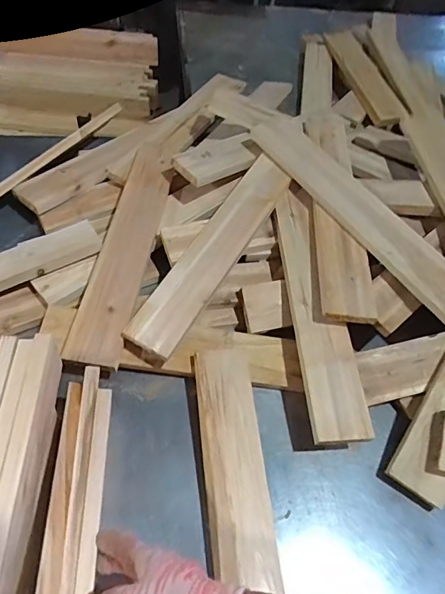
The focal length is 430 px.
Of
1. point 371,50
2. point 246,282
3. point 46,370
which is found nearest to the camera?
point 46,370

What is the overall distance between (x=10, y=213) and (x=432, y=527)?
0.890m

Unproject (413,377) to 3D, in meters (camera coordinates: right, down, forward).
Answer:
(0.295, 0.125, 0.669)

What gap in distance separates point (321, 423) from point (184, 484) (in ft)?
0.671

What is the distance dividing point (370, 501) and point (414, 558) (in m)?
0.081

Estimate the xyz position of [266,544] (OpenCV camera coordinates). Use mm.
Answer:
(54, 303, 530)

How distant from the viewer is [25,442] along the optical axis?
1.487 feet

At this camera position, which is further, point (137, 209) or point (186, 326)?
point (137, 209)

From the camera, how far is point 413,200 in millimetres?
877

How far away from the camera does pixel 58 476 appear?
455 mm

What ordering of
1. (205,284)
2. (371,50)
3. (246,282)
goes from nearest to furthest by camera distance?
(205,284), (246,282), (371,50)

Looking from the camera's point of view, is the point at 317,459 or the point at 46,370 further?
the point at 317,459

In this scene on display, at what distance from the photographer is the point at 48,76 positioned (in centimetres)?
138.0

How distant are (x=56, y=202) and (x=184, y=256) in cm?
31.7

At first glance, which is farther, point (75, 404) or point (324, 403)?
point (324, 403)

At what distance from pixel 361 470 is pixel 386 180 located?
623 mm

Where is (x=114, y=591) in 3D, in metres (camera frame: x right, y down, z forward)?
(-0.098, 0.268, 0.395)

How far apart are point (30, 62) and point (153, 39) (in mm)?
413

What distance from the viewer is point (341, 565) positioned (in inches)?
21.66

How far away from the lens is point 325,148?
89.7cm

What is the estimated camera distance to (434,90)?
4.261ft

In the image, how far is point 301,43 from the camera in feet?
4.866

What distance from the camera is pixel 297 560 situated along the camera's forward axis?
547 millimetres
